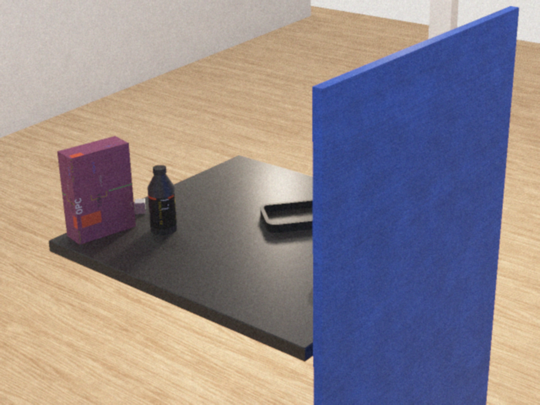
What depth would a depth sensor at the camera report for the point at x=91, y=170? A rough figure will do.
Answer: The z-distance from the camera to the point at x=91, y=170 is 2.1m.
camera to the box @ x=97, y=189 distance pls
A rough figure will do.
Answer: Seen from the camera, the box @ x=97, y=189 lies at a depth of 2.1m.
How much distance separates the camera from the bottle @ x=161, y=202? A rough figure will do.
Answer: The bottle @ x=161, y=202 appears at a camera distance of 2.2m.
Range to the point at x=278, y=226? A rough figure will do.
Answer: Looking through the camera, the point at x=278, y=226 is about 2.2m away.
